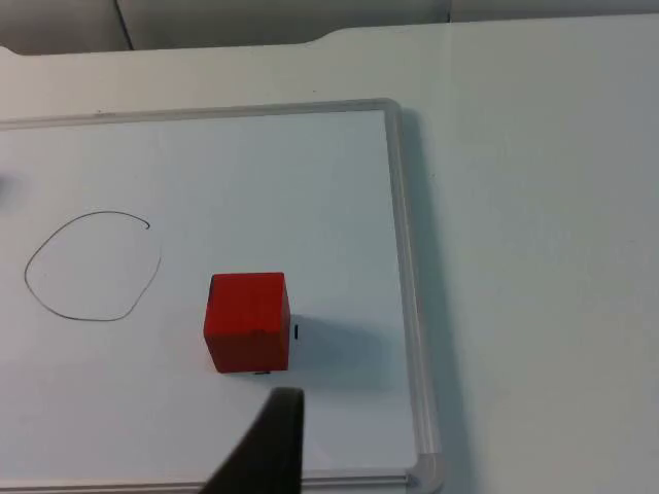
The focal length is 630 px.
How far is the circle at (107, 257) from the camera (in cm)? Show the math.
True size ≈ 10.8 cm
Edge pixels: (53, 312), (145, 219)
Size in pixels = √((145 − 53)² + (312 − 219)²) = 131 px
Depth = focal length × true size / size in pixels = 630 × 10.8 / 131 = 51.9 cm
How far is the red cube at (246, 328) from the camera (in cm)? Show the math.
True size ≈ 6.9 cm
Edge pixels: (246, 273), (246, 372)
Size in pixels = 372 − 273 = 99 px
Depth = focal length × true size / size in pixels = 630 × 6.9 / 99 = 43.9 cm
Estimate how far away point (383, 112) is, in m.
0.63
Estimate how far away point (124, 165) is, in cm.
59.5
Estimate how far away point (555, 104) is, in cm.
62.6
